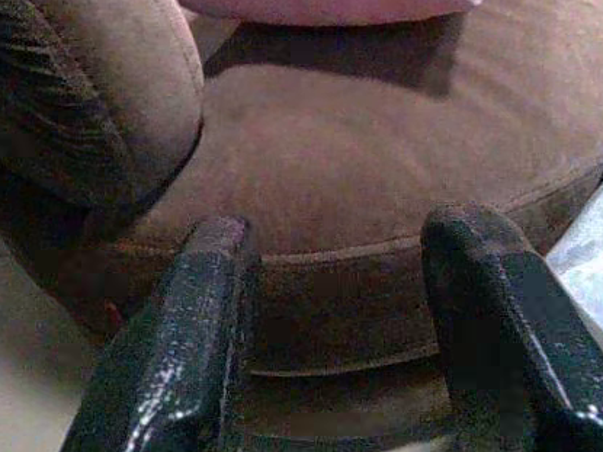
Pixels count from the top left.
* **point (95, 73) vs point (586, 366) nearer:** Point (586, 366)
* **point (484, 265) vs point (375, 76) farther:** Point (375, 76)
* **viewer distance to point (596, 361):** 6.3 centimetres
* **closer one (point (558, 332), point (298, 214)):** Point (558, 332)
